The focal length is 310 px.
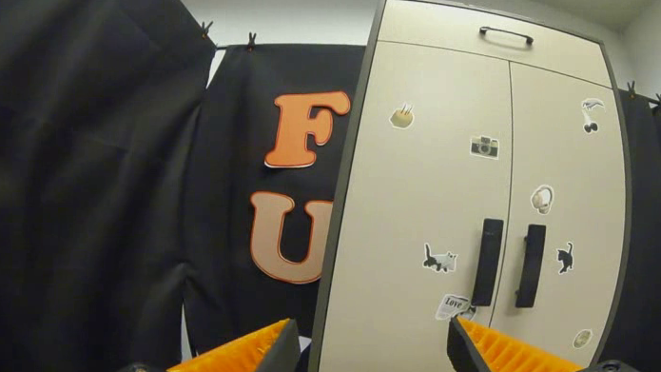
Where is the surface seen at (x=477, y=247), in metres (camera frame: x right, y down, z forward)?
(0.223, 0.111, 0.418)

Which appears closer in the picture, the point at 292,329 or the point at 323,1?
the point at 292,329

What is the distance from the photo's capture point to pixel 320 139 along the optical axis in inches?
40.22

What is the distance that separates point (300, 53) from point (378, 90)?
30.33 inches

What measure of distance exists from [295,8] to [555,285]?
2003mm

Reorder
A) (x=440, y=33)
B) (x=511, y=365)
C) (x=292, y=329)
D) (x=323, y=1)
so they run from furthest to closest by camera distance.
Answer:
1. (x=323, y=1)
2. (x=440, y=33)
3. (x=292, y=329)
4. (x=511, y=365)

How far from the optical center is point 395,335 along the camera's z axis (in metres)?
0.415

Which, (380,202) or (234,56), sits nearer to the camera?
(380,202)

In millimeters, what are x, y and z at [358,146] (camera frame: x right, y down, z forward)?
(43, -70, 476)

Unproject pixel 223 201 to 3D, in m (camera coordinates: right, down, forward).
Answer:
(-0.384, 0.064, 1.047)

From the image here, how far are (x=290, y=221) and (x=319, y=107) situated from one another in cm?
45.2

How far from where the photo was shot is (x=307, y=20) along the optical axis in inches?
62.36

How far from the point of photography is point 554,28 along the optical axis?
0.458 m

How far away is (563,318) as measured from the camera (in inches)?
14.13

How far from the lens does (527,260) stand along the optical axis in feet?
1.207

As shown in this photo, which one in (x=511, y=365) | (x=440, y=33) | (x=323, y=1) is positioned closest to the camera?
(x=511, y=365)

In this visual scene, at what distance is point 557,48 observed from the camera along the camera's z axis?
0.446 meters

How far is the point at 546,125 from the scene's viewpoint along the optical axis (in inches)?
16.79

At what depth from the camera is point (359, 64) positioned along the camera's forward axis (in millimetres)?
1066

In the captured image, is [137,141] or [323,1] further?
[323,1]

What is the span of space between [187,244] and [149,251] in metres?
0.169

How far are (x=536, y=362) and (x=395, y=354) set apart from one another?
404 mm

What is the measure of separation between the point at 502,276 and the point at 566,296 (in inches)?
5.50
